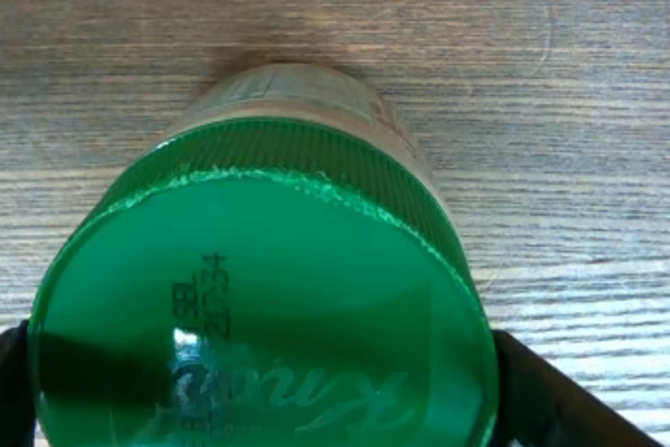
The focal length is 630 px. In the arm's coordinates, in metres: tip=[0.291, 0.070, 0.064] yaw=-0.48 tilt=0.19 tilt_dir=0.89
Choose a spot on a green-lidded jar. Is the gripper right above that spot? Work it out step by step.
Green-lidded jar: at (260, 345)
Where the gripper would land: (256, 361)
Error right in the image: about 0.000 m
Error up in the image: about 0.009 m
Image right, in the arm's axes = (cos(yaw), sin(yaw)) = (cos(-0.48), sin(-0.48)) = (0.887, -0.462)
Image up, in the arm's axes = (-sin(yaw), cos(yaw)) = (0.462, 0.887)
Move = error right * image right + error up * image up = 0.000 * (0.887, -0.462) + 0.009 * (0.462, 0.887) = (0.004, 0.008) m
Goal = tip + move = (0.291, 0.070) + (0.004, 0.008) = (0.295, 0.078) m
Distance to move = sqrt(0.004^2 + 0.008^2) = 0.009 m
Lined up (within 0.02 m)? 0.009 < 0.02, so yes
